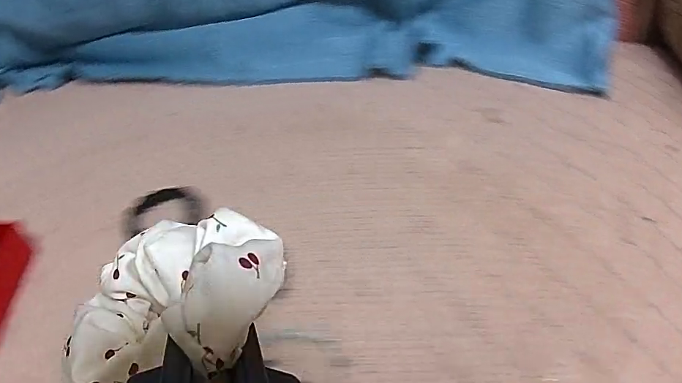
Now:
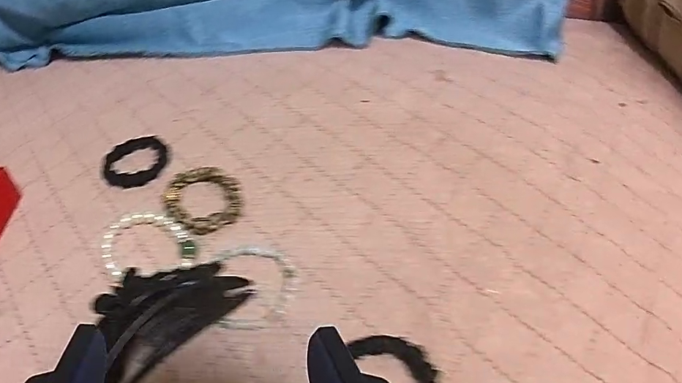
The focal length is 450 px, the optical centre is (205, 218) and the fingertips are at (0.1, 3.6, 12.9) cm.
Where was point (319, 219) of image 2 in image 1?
[366, 294]
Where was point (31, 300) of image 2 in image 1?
[54, 376]
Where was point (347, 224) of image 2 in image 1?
[395, 300]
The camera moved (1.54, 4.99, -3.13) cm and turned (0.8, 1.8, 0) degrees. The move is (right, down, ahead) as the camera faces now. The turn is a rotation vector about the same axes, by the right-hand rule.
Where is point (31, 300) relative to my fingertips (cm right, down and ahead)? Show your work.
In image 1: (54, 376)
Lens distortion: too large to triangulate
Depth by eye ≈ 29.5 cm
Right of the camera ≈ -12.2 cm
Down from the camera ≈ 5.7 cm
From the fingertips = (right, down, depth) − fingertips = (-12.2, 5.7, 29.5) − (0.1, 3.6, 12.9) = (-12.3, 2.1, 16.6) cm
Between the fingers? no
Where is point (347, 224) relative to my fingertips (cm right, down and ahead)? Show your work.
In image 1: (395, 300)
Lens distortion: too large to triangulate
Depth by eye ≈ 28.4 cm
Right of the camera ≈ 9.3 cm
Down from the camera ≈ 0.4 cm
From the fingertips = (right, down, depth) − fingertips = (9.3, 0.4, 28.4) − (0.1, 3.6, 12.9) = (9.2, -3.2, 15.5) cm
Between the fingers? no
